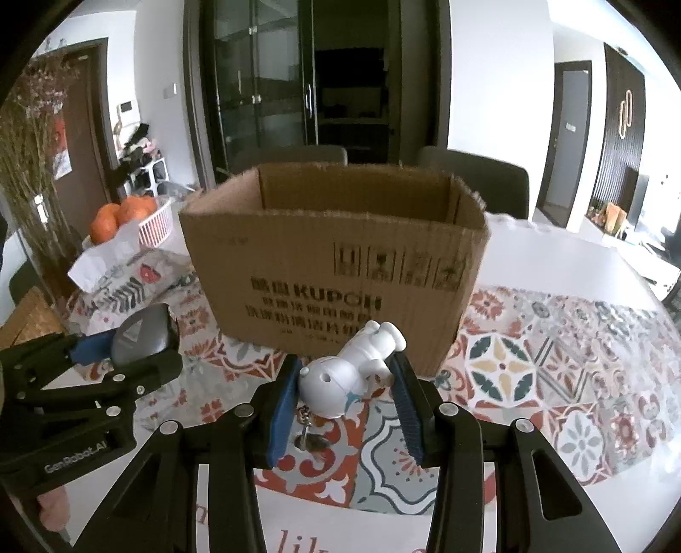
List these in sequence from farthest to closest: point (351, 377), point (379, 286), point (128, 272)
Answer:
point (128, 272), point (379, 286), point (351, 377)

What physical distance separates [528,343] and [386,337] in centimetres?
24.7

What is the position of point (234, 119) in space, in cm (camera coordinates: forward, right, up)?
(130.8, -70.7, 111.8)

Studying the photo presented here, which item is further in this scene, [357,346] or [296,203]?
[296,203]

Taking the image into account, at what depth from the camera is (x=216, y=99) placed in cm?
120.4

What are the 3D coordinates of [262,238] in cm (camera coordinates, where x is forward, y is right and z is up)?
(17.1, -5.6, 3.7)

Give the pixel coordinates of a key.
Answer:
[309, 438]

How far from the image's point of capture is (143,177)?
51.33 inches

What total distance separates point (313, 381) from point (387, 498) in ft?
0.443

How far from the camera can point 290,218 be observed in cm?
15.5

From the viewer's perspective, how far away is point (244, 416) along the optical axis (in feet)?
0.232

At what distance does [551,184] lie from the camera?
7.971 ft

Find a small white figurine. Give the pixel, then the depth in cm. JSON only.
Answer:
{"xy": [341, 379], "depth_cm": 10.3}

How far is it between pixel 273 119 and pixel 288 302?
1.565m

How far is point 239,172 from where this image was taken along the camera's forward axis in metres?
0.678

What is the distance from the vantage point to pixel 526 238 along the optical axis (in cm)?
45.0

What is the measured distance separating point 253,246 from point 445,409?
0.159 metres

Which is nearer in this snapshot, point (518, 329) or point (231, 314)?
point (231, 314)

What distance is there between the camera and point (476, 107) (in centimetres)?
94.5
